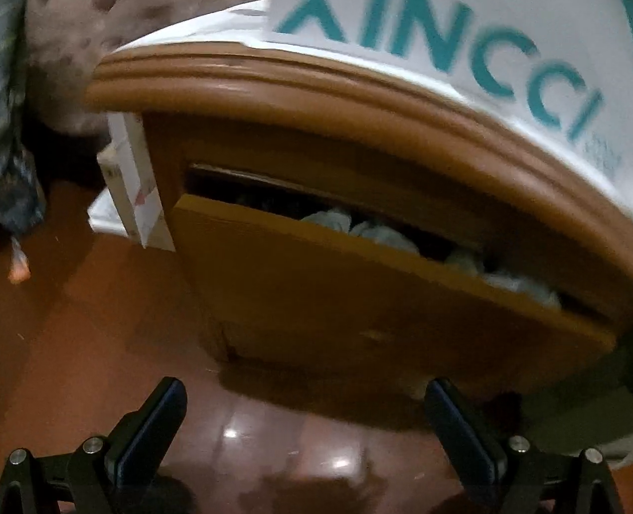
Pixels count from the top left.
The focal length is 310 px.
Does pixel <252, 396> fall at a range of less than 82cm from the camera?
Yes
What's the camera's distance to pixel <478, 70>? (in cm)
11.6cm
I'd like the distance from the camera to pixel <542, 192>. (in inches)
4.6in
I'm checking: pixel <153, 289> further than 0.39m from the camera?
Yes
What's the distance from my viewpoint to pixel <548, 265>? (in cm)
18.8cm
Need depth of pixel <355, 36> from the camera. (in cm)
11.8cm
